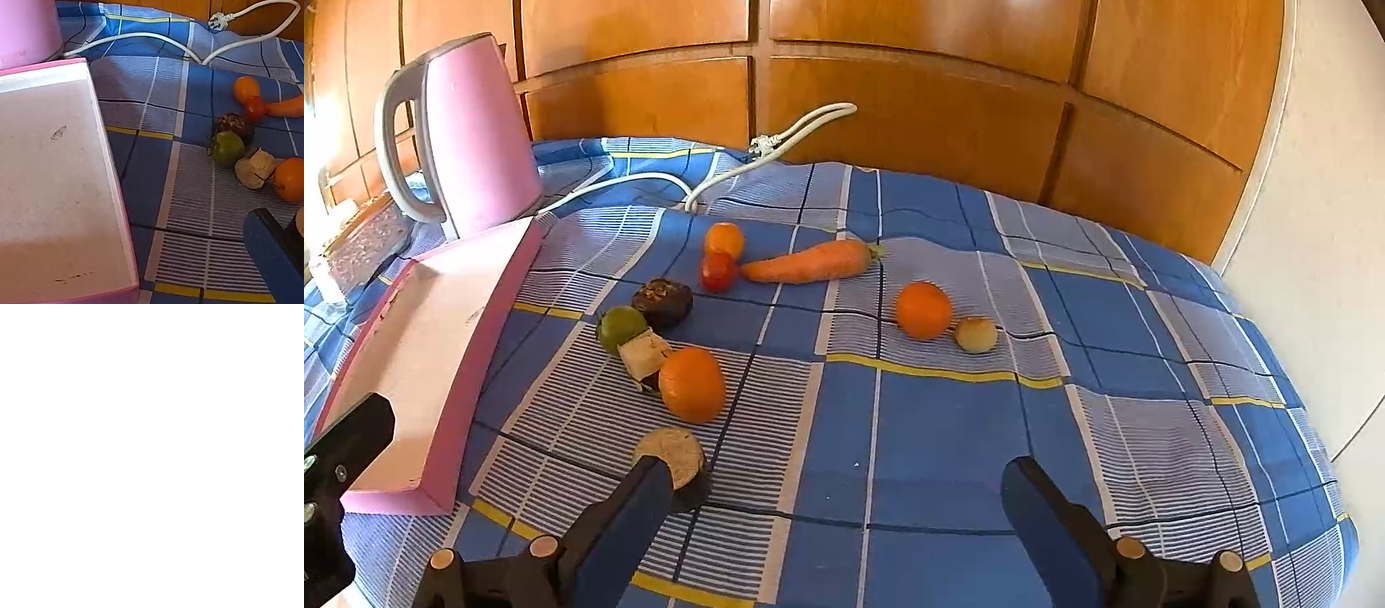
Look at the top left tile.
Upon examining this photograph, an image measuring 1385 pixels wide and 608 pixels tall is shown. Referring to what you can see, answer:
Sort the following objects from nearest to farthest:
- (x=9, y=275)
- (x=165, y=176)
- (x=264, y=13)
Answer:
(x=9, y=275)
(x=165, y=176)
(x=264, y=13)

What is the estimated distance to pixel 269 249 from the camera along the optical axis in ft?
0.307

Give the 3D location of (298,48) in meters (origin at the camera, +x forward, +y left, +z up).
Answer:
(0.476, -0.271, 0.177)

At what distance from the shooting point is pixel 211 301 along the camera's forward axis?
0.183 meters

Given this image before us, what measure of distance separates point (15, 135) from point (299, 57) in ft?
1.499

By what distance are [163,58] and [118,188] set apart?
0.811 feet

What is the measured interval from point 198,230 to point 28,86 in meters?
0.272

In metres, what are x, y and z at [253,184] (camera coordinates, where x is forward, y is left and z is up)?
(0.255, -0.090, -0.030)

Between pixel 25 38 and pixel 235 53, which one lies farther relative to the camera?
pixel 235 53

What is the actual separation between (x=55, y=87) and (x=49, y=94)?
0.017m

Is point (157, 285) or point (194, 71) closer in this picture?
point (157, 285)

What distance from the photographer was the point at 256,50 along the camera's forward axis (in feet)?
1.503

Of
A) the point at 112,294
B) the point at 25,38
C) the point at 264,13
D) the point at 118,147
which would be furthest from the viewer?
the point at 264,13

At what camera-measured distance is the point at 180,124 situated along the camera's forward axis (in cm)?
31.9

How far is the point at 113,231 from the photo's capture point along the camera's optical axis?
0.217 meters

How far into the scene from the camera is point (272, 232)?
95 mm

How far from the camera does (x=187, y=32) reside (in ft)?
1.608

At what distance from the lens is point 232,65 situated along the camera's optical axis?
425 mm

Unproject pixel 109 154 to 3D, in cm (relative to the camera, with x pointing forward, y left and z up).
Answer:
(23.5, 3.3, -0.2)

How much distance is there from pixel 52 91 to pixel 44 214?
18.2 cm

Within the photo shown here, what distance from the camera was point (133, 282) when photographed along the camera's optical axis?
0.522 ft

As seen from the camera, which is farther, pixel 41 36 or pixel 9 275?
pixel 41 36

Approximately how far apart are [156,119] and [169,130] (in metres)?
0.021
